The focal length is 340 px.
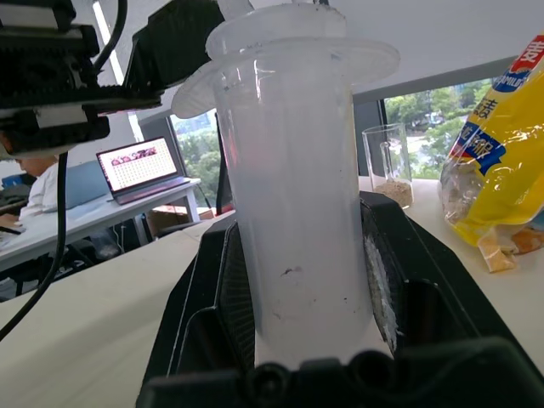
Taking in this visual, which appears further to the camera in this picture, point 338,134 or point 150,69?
point 150,69

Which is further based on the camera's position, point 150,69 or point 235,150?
point 150,69

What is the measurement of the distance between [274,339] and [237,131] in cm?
5.4

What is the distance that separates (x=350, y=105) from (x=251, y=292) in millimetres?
54

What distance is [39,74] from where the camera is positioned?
0.124m

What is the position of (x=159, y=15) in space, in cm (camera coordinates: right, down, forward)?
(-4.4, -7.7, 13.6)

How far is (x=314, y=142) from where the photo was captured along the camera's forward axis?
7.5 centimetres

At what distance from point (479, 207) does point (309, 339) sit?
10.55 inches

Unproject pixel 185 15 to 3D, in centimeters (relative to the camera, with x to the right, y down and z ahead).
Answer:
(-3.3, -7.5, 13.2)

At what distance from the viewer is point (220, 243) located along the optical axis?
0.082 m

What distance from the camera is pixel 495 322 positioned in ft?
0.205

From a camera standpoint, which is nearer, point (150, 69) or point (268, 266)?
point (268, 266)

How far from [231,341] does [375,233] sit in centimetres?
3.9

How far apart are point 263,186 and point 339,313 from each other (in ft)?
0.122

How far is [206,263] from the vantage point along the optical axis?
0.247ft

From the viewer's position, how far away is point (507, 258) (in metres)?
0.277

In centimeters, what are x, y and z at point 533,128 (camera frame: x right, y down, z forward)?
(20.2, -5.7, 25.2)

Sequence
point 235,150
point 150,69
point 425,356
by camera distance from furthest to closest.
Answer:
point 150,69
point 235,150
point 425,356

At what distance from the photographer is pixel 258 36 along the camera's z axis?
7.4cm

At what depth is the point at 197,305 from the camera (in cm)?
6.4

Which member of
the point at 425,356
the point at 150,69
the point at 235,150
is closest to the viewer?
the point at 425,356

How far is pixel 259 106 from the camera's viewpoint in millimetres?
74
